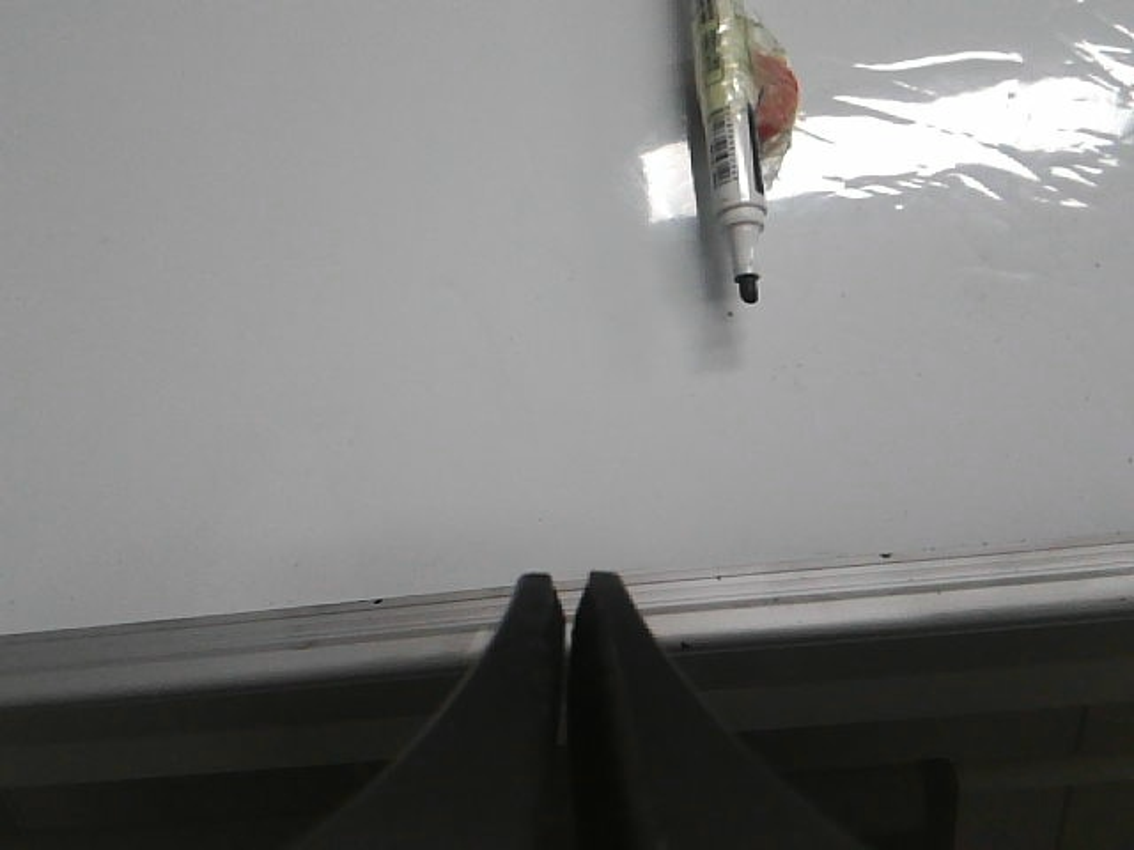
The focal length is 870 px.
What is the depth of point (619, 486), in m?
0.24
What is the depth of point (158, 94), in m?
0.29
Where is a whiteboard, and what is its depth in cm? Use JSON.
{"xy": [372, 317], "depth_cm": 26.3}
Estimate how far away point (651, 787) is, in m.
0.07
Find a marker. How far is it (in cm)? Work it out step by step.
Pixel: (722, 57)
Opposite edges: (708, 153), (759, 146)
Size in pixels = sqrt((759 - 708)^2 + (153 - 146)^2) = 51 px
Actual size ≈ 1.4 cm
Distance = focal length * actual size / size in pixels = 870 * 1.4 / 51 = 23.9 cm
